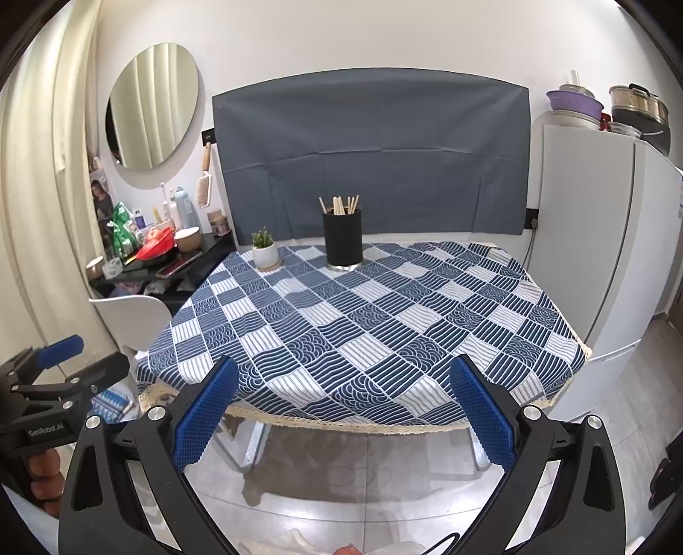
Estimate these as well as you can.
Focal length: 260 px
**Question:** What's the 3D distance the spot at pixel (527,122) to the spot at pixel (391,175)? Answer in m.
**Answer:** 0.57 meters.

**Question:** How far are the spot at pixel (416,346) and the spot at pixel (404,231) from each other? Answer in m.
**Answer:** 0.55 meters.

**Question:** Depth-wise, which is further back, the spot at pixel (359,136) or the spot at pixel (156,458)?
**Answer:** The spot at pixel (359,136).

